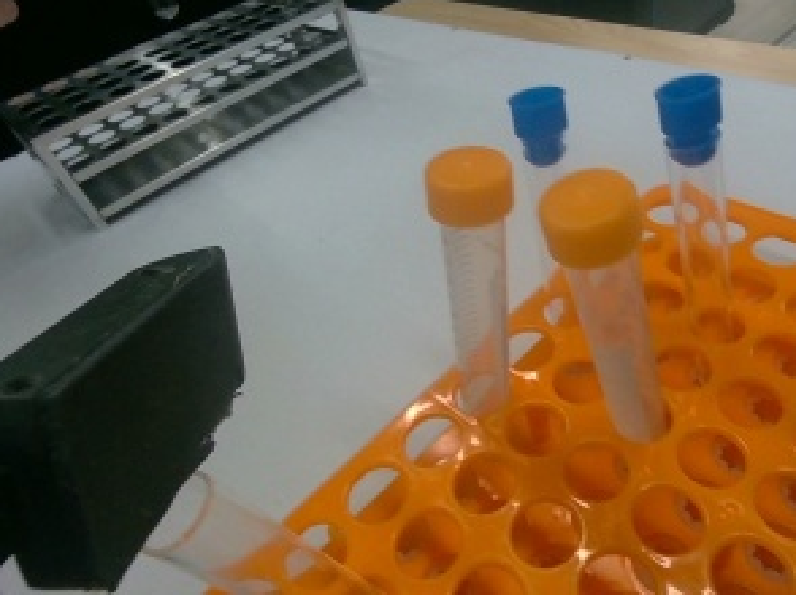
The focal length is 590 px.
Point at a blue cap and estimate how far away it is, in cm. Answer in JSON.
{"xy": [537, 101], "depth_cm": 16.5}
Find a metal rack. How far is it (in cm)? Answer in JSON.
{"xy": [142, 117], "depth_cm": 41.5}
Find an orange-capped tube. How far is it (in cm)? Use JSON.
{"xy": [588, 206], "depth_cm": 11.8}
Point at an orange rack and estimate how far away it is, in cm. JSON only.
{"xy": [510, 504], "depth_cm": 16.1}
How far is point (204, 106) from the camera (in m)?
0.43
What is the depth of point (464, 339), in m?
0.17
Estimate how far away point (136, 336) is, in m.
0.07
